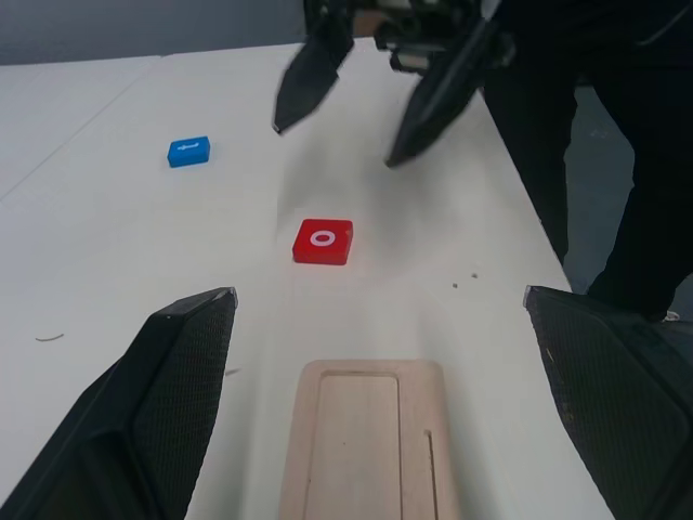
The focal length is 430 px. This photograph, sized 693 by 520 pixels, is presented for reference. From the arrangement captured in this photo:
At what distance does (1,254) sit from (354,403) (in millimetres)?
263

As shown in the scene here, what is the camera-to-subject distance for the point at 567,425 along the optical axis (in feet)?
0.284

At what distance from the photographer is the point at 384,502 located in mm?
144

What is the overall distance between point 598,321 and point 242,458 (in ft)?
0.460

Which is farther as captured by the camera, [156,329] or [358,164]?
[358,164]

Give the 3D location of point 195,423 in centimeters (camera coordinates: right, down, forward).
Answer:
(-2.8, 2.9, 7.8)

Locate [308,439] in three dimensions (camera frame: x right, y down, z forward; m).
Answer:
(-0.015, 0.067, 0.164)

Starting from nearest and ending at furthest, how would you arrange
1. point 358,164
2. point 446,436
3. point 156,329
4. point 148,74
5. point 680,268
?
point 156,329 → point 446,436 → point 358,164 → point 148,74 → point 680,268

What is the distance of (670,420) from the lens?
60 mm

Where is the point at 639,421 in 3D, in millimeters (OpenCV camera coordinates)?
(45, 24, 65)

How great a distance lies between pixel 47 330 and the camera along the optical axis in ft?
0.739

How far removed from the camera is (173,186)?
0.322 meters

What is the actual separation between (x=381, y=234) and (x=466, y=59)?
109 mm

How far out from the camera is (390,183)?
0.295 meters

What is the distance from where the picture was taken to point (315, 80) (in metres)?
0.219

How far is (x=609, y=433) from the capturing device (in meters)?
0.073

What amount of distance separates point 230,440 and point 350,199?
6.64 inches

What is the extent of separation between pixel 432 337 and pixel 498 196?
0.397ft

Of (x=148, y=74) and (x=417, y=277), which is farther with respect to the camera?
(x=148, y=74)

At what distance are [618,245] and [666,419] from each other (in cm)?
85.2

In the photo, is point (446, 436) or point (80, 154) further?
point (80, 154)

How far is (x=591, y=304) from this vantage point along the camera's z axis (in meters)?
0.082

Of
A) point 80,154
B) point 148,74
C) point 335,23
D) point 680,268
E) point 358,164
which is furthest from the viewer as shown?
point 680,268
